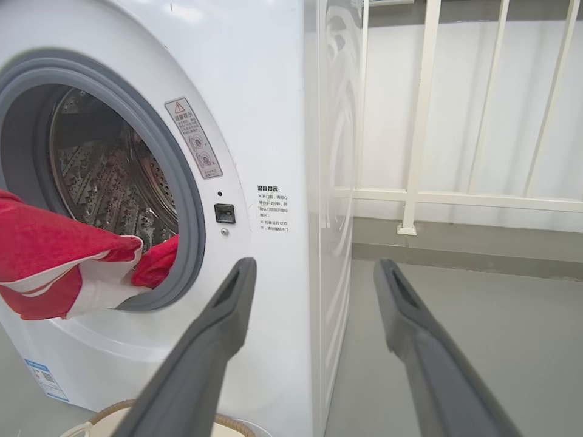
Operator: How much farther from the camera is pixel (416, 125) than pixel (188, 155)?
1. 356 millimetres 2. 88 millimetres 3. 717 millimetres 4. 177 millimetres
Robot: 3
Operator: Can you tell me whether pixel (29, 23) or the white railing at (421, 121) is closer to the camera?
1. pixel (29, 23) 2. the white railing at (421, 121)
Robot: 1
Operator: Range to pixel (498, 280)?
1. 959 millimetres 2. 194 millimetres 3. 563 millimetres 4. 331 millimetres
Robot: 1
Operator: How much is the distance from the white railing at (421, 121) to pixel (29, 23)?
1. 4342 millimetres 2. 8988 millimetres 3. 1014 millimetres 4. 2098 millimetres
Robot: 3
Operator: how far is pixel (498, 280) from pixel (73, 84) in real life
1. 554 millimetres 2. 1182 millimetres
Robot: 2
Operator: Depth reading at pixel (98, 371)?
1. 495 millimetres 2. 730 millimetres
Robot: 1
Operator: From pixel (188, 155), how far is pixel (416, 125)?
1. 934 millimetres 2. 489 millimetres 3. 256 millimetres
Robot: 1
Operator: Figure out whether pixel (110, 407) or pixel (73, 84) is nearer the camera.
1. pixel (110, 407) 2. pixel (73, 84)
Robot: 2
